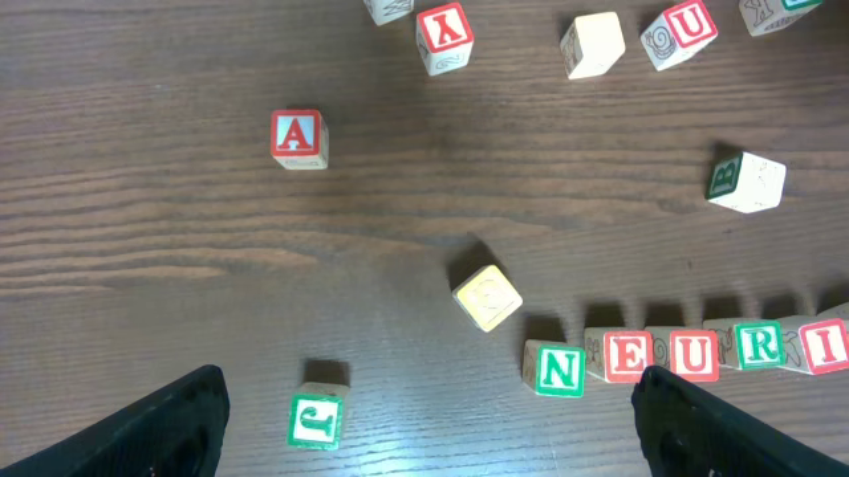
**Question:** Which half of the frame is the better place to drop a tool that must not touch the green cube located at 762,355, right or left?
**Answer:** Left

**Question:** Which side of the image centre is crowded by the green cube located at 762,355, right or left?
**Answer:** Right

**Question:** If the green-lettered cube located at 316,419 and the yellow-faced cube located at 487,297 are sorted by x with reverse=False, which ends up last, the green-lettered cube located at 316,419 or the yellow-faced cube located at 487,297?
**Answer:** The yellow-faced cube

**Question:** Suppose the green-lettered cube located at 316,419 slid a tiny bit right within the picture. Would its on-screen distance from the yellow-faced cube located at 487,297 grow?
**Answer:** No

